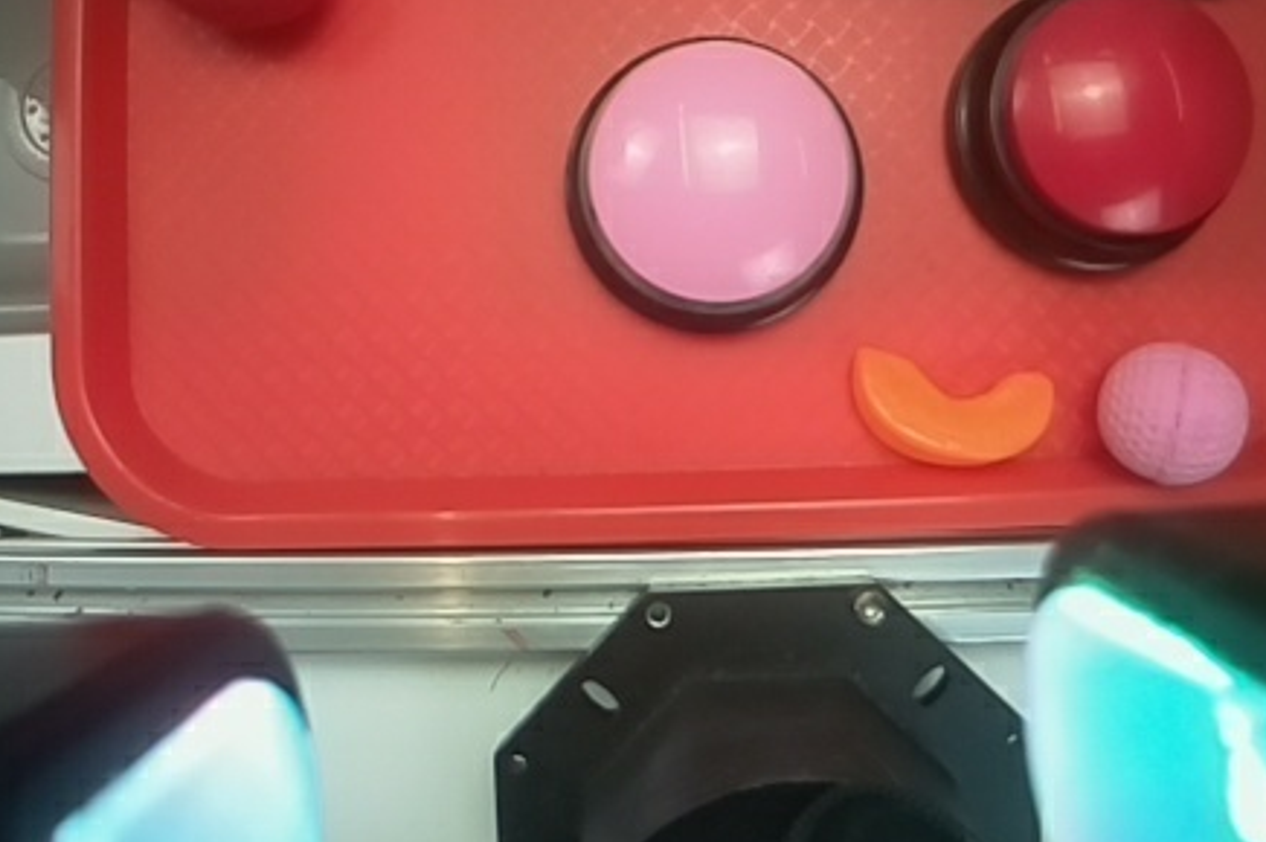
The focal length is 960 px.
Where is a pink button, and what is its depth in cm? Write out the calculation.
Location: (715, 178)
Opposite edges: (715, 39), (715, 329)
Size in pixels = 329 - 39 = 290 px
Physical size ≈ 8.1 cm
Distance from the camera = focal length * physical size / size in pixels = 960 * 8.1 / 290 = 26.8 cm
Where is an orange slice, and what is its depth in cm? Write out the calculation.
Location: (950, 413)
Opposite edges: (856, 400), (1048, 428)
Size in pixels = sqrt((1048 - 856)^2 + (428 - 400)^2) = 194 px
Physical size ≈ 5.9 cm
Distance from the camera = focal length * physical size / size in pixels = 960 * 5.9 / 194 = 29.2 cm
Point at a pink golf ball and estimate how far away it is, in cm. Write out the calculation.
Location: (1171, 413)
Opposite edges: (1099, 415), (1250, 415)
Size in pixels = 1250 - 1099 = 151 px
Physical size ≈ 4.1 cm
Distance from the camera = focal length * physical size / size in pixels = 960 * 4.1 / 151 = 26.1 cm
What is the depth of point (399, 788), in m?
0.282
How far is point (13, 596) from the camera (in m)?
0.285
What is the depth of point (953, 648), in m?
0.284
